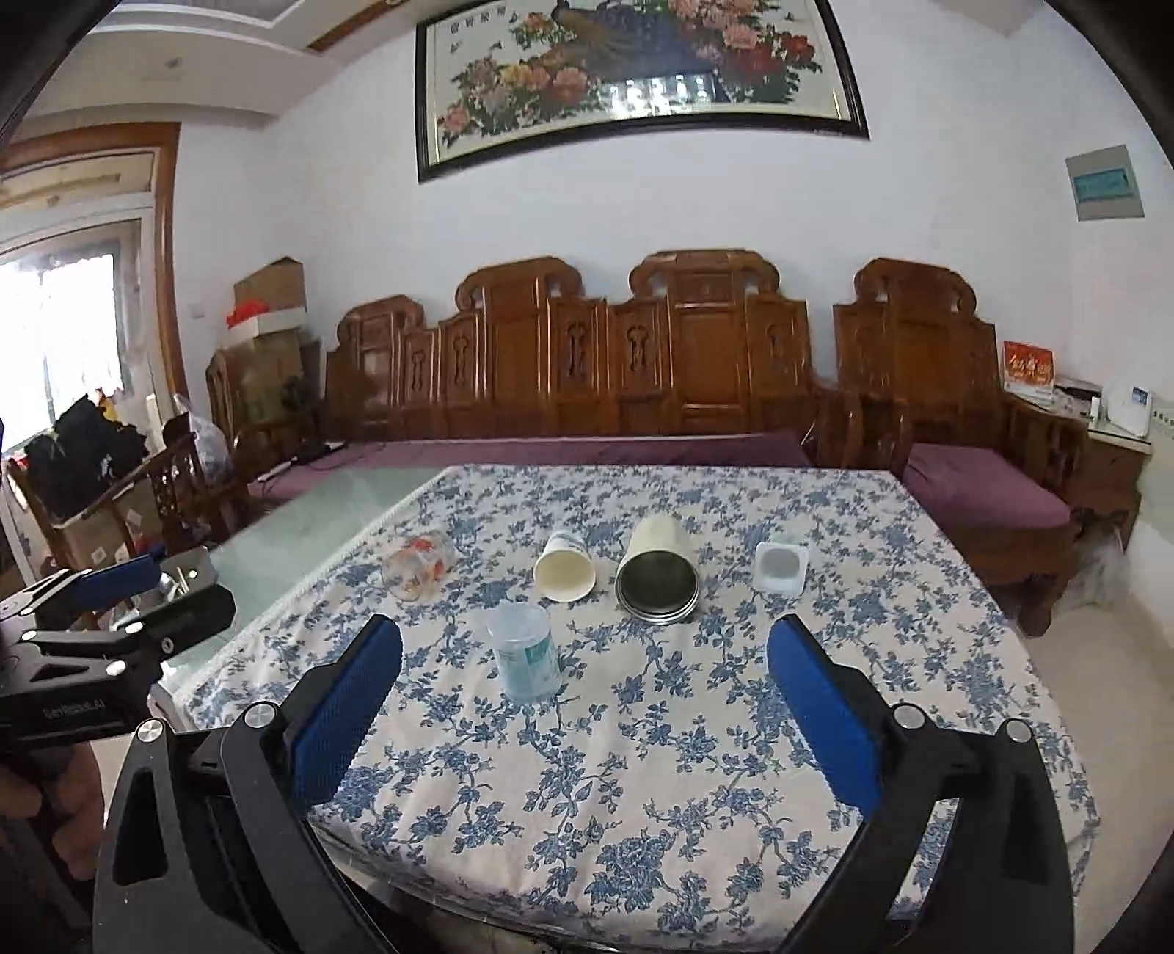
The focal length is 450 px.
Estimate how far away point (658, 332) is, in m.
1.479
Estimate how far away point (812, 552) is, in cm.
56.5
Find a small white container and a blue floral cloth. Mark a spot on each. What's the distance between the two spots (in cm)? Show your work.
Small white container: at (519, 627), depth ≈ 37.2 cm
Blue floral cloth: at (654, 806), depth ≈ 27.4 cm
Gap across the image ≈ 15.8 cm
Depth gap = 37.2 - 27.4 = 9.8 cm
Distance = sqrt(gap across the image^2 + depth gap^2) = sqrt(15.8^2 + 9.8^2) = 18.6 cm
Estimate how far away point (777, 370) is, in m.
1.378
